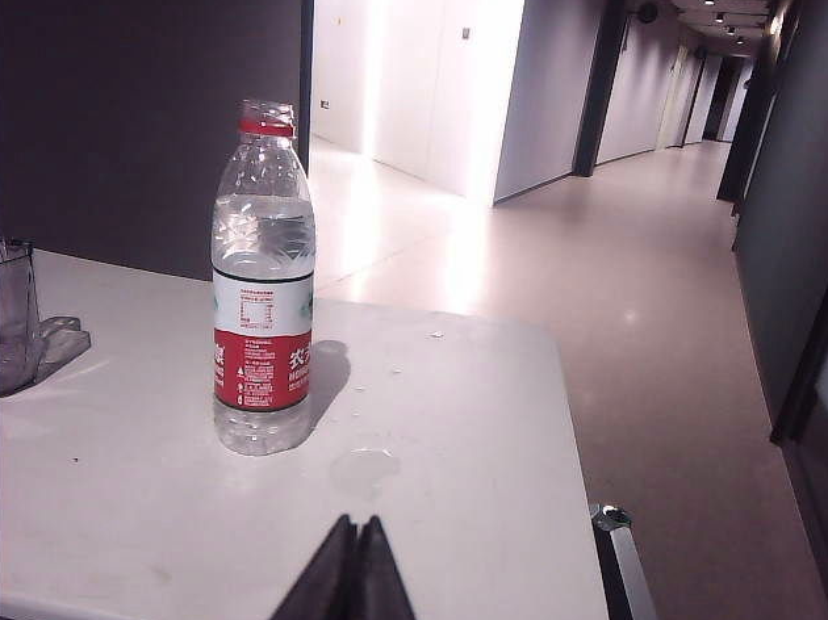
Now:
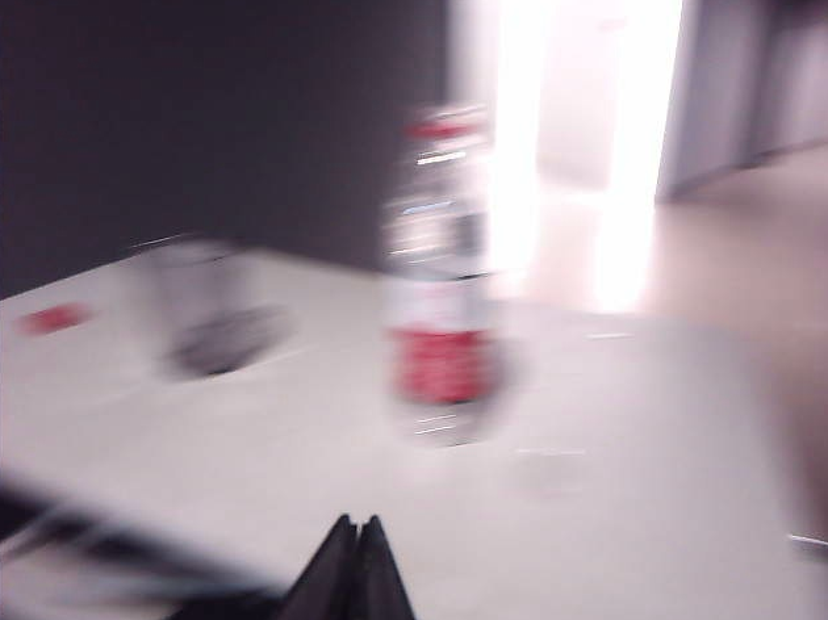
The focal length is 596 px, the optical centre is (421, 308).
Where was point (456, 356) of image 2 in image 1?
[280, 360]
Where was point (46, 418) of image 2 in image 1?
out of view
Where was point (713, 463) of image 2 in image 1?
[528, 447]
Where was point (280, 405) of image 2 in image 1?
[86, 423]
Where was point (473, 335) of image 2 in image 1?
[300, 338]
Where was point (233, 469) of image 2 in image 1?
[25, 499]
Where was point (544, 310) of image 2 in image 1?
[382, 310]
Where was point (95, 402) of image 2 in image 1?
out of view
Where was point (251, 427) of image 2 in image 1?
[50, 450]
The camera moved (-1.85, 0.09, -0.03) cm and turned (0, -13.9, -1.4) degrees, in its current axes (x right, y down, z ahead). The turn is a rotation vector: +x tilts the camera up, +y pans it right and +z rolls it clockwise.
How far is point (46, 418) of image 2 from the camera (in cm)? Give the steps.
Match in image 1: out of view, so can't triangulate
Estimated depth ≈ 43.1 cm
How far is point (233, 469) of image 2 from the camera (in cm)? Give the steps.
Match in image 1: (25, 499)
Lens distortion: small
With the camera's turn undone = (25, 499) rotated by (0, 13.9, 1.4) degrees = (204, 470)
Disparity in x = 204 - 233 = -29 px
Pixels from centre = 204 - 421 = -217 px
Depth = (focal length * move right - pixels from centre * move ahead) / disparity = (596 * (-1.85) - (-217) * (-0.03)) / (-29) = (-1102.6 - 6.51) / (-29) = -1109.11 / (-29) = 38.2 cm
